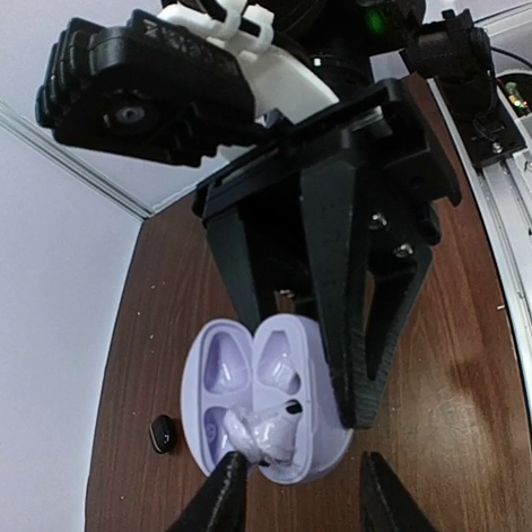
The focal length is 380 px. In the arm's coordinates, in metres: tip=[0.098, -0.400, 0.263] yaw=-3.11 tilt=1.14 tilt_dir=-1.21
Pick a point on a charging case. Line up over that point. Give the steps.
Charging case: pixel (260, 373)
Going straight down, the gripper lands at: (302, 469)
Error right in the image: about -0.009 m
Error up in the image: about 0.027 m
Image right, in the arm's axes = (cos(yaw), sin(yaw)) = (cos(-3.11), sin(-3.11)) = (-1.000, -0.032)
Image up, in the arm's axes = (-sin(yaw), cos(yaw)) = (0.032, -1.000)
Move = error right * image right + error up * image up = -0.009 * (-1.000, -0.032) + 0.027 * (0.032, -1.000) = (0.010, -0.027) m
Target = tip + move = (0.098, -0.400) + (0.010, -0.027) = (0.108, -0.427) m
Length of the move = sqrt(0.010^2 + (-0.027)^2) = 0.029 m
Already lined up (within 0.02 m)? 0.029 >= 0.02, so no
